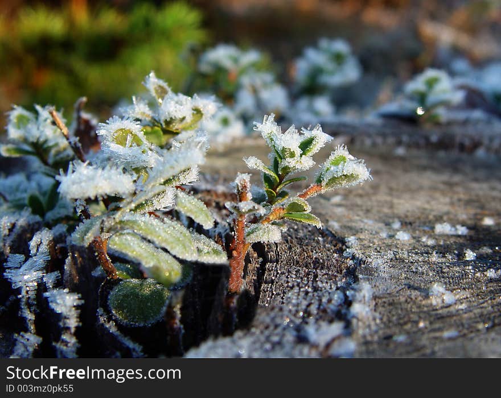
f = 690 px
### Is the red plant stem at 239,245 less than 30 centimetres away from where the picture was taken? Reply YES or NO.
YES

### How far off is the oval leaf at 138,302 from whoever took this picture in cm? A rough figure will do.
roughly 13 centimetres

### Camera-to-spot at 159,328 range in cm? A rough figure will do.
roughly 13 centimetres

